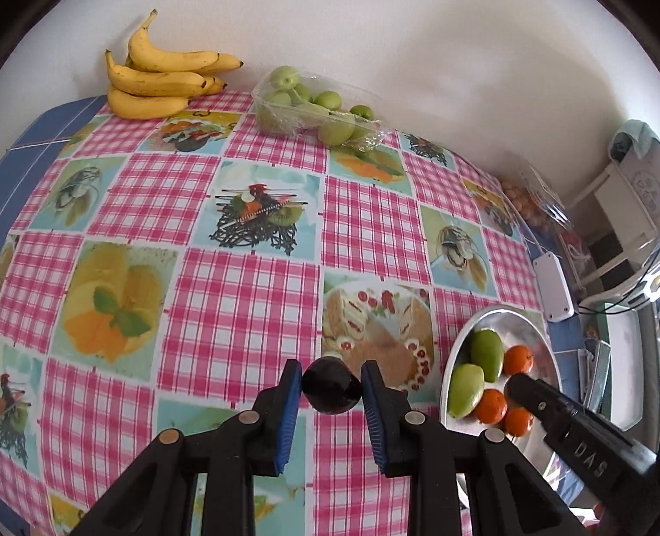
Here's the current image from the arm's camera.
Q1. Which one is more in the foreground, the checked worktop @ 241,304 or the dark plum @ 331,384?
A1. dark plum

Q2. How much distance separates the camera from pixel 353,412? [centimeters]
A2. 18.7

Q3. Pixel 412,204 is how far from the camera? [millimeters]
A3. 326

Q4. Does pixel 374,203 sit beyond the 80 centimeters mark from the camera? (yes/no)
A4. no

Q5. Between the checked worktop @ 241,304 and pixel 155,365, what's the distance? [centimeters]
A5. 8.6

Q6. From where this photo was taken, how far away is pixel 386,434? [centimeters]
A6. 6.5

